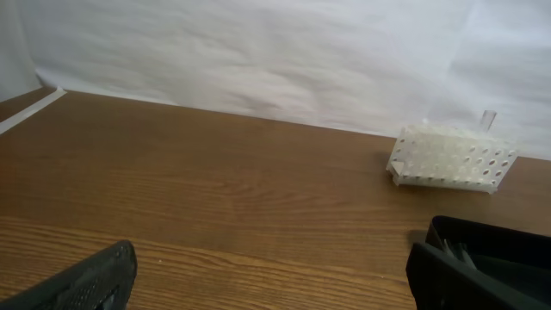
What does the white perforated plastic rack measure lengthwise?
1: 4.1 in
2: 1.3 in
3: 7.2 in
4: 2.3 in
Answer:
3: 7.2 in
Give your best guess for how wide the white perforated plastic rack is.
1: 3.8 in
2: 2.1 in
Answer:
1: 3.8 in
